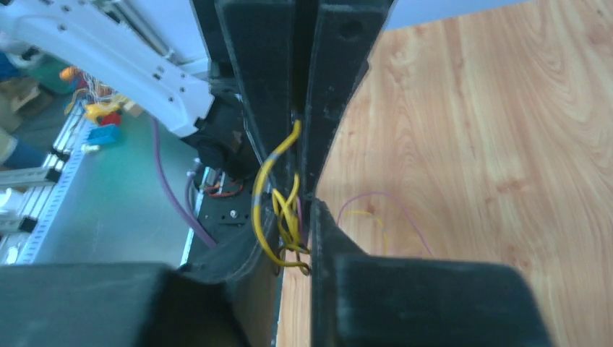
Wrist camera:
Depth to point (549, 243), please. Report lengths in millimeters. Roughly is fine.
The camera is 332 mm from point (549, 243).
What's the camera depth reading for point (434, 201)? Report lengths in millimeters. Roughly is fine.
Maybe 392 mm.
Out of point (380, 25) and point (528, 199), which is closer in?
Point (380, 25), it seems.
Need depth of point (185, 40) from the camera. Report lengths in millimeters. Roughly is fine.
685 mm from the camera.
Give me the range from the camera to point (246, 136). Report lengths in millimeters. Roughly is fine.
It's roughly 432 mm from the lens.
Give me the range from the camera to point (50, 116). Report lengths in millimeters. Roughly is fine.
I'd estimate 2456 mm.
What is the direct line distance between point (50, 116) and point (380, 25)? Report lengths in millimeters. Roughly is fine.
Roughly 3152 mm.
